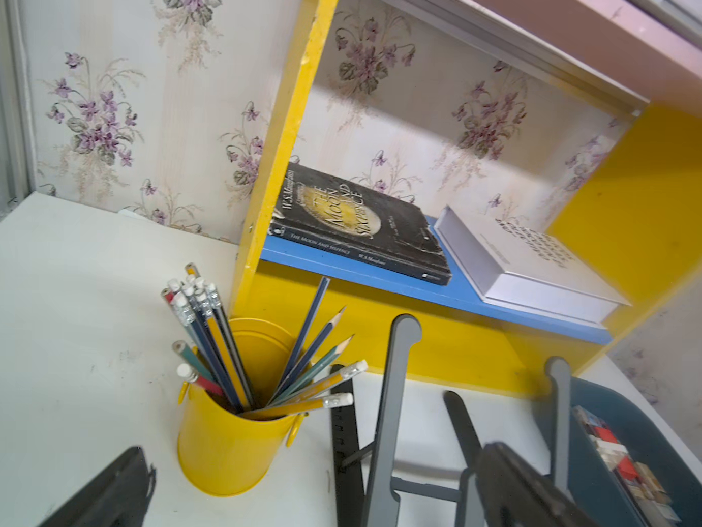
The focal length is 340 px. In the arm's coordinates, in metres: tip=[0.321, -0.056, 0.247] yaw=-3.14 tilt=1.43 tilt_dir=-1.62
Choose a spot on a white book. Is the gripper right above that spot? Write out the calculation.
White book: at (522, 271)
Going straight down, the gripper lands: below the image
Gap right in the image ≈ 0.273 m
Gap up in the image ≈ 0.275 m
Image right, in the arm's axes = (cos(yaw), sin(yaw)) = (cos(-3.14), sin(-3.14)) = (-1.000, -0.002)
Image up, in the arm's axes = (-sin(yaw), cos(yaw)) = (0.002, -1.000)
Move = gap right × image right + gap up × image up = 0.273 × (-1.000, -0.002) + 0.275 × (0.002, -1.000) = (-0.272, -0.276) m
Target = tip + move = (0.321, -0.056) + (-0.272, -0.276) = (0.049, -0.332) m
Length of the move = √((-0.272)² + (-0.276)²) = 0.388 m
Lined up (within 0.02 m)? 0.388 ≥ 0.02, so no
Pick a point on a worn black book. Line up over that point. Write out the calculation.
Worn black book: at (332, 215)
Going straight down, the gripper lands: below the image
Gap right in the image ≈ 0.047 m
Gap up in the image ≈ 0.306 m
Image right, in the arm's axes = (cos(yaw), sin(yaw)) = (cos(-3.14), sin(-3.14)) = (-1.000, -0.002)
Image up, in the arm's axes = (-sin(yaw), cos(yaw)) = (0.002, -1.000)
Move = gap right × image right + gap up × image up = 0.047 × (-1.000, -0.002) + 0.306 × (0.002, -1.000) = (-0.046, -0.306) m
Target = tip + move = (0.321, -0.056) + (-0.046, -0.306) = (0.275, -0.362) m
Length of the move = √((-0.046)² + (-0.306)²) = 0.309 m
Already lined up (within 0.02 m)? 0.309 ≥ 0.02, so no
